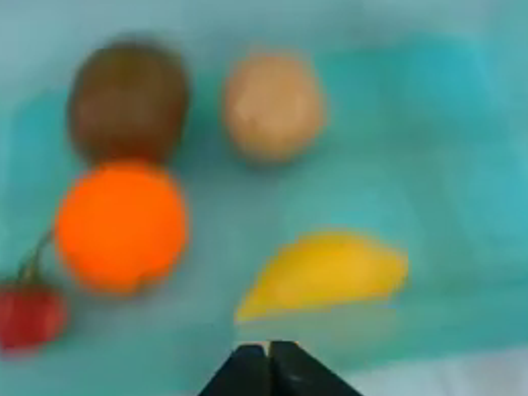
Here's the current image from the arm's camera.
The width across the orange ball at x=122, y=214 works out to 4.9 centimeters.
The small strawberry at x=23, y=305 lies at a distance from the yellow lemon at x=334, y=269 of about 11.2 centimeters.
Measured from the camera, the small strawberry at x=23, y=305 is 23.9 centimeters away.
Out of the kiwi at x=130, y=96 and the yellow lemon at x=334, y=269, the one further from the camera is the kiwi.
